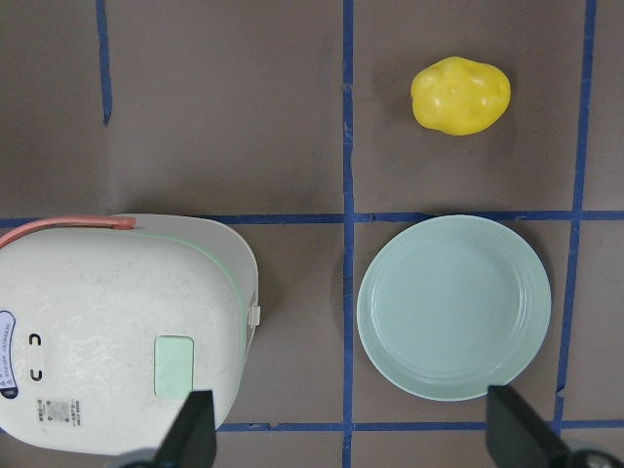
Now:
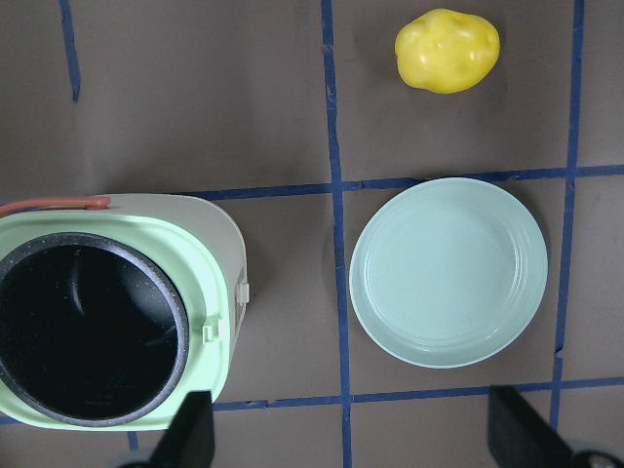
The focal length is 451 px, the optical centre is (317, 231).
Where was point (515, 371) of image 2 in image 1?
hidden
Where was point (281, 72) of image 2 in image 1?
[302, 107]
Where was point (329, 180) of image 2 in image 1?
[341, 211]
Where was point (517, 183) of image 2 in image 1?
[523, 223]
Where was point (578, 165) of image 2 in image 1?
[584, 209]
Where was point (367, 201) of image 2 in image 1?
[377, 233]
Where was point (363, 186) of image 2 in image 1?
[374, 218]
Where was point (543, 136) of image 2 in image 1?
[550, 179]
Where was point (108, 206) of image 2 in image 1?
[133, 226]
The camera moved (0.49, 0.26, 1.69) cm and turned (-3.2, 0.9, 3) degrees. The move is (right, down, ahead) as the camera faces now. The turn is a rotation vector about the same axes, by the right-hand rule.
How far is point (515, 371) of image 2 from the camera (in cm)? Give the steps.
Match in image 1: hidden, so can't triangulate
Depth by eye ~ 50.4 cm
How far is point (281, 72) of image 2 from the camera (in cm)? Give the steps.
Match in image 1: (302, 107)
Lens distortion: small
With the camera's turn undone = (302, 107) rotated by (3.2, -0.9, -3) degrees = (287, 81)
Disparity in y = 81 - 72 = 9 px, too small to triangulate
Depth by eye ~ 43.1 cm
